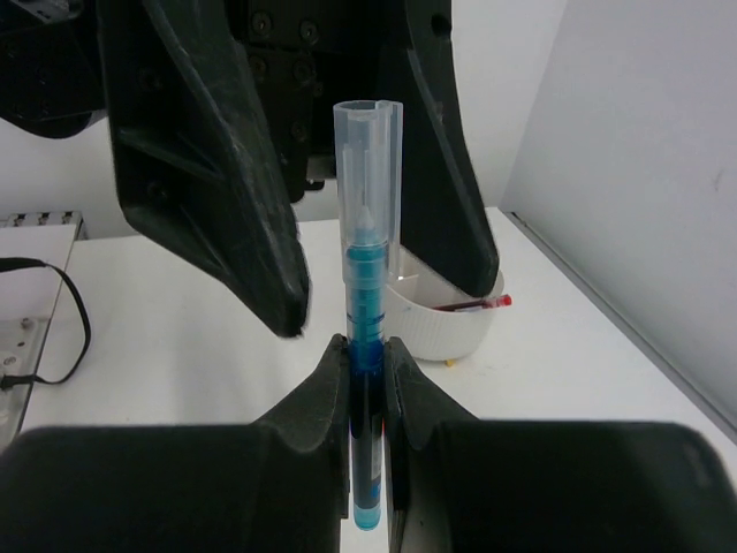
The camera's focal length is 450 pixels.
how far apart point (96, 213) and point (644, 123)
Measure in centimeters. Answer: 81.8 centimeters
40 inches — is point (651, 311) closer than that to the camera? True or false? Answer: true
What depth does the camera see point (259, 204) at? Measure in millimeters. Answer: 95 millimeters
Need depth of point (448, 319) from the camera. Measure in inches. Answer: 18.3 inches
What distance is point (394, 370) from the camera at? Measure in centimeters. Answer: 11.2 centimeters
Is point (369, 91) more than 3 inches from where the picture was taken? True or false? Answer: true
